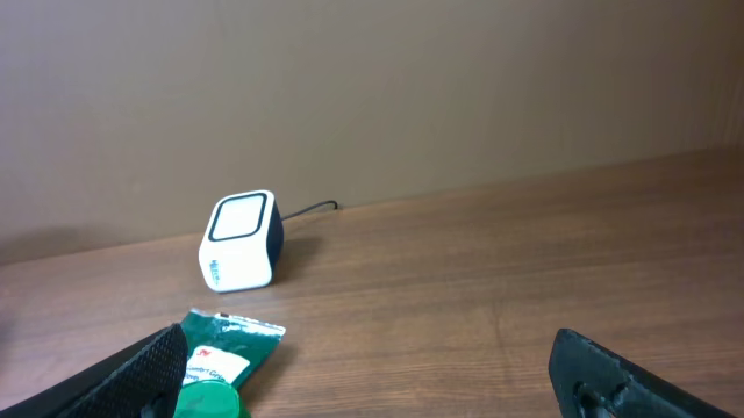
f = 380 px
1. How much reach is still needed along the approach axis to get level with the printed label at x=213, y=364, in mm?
168 mm
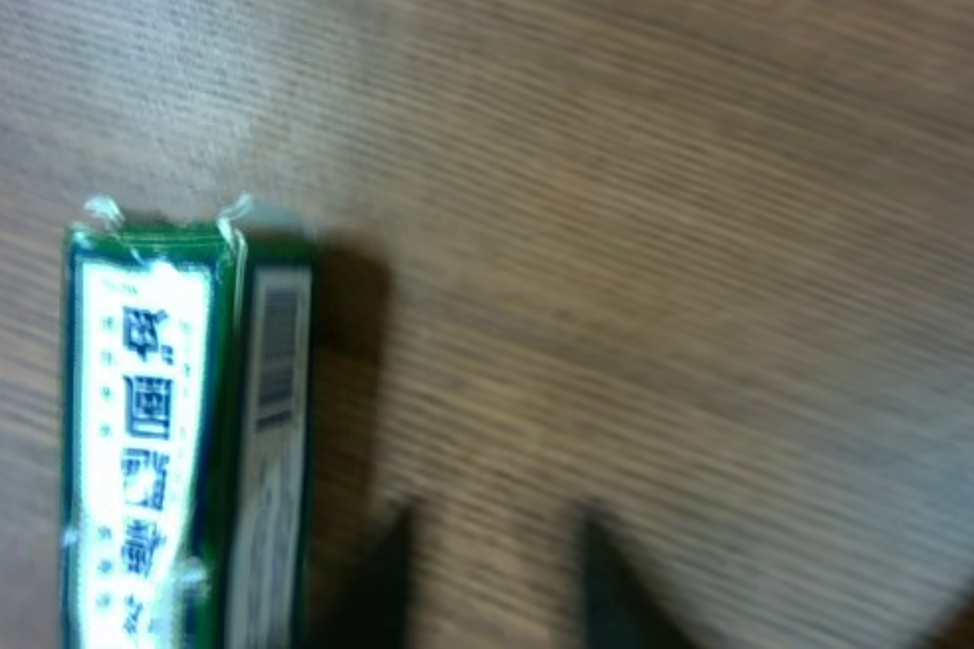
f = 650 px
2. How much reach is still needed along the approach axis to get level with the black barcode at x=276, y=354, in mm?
18 mm
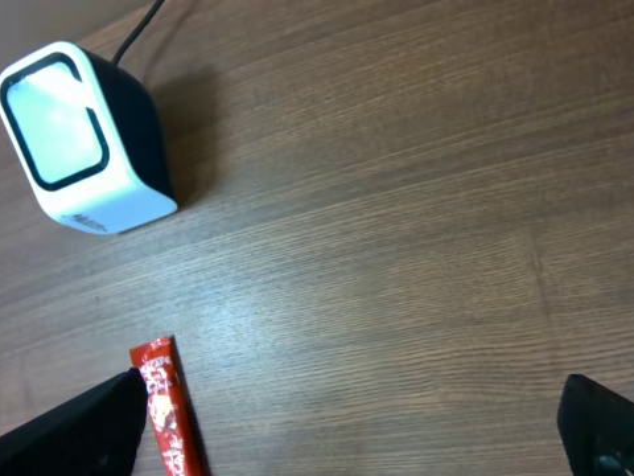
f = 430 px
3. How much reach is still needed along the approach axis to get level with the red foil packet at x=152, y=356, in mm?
196 mm
